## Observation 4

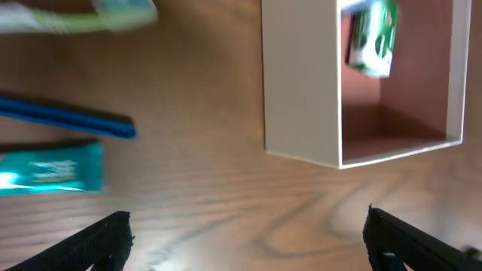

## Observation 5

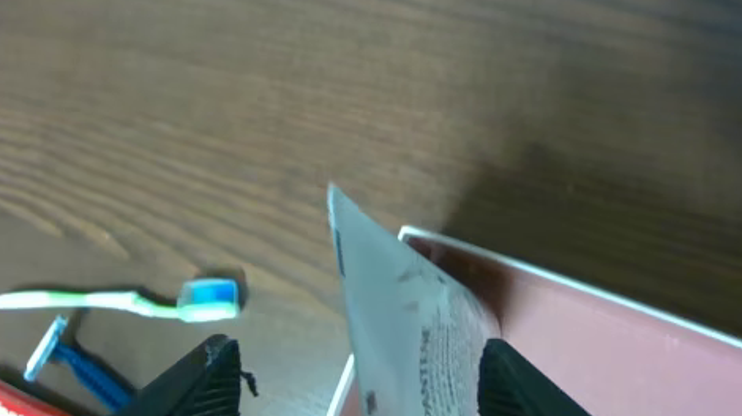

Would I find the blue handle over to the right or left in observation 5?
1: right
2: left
2
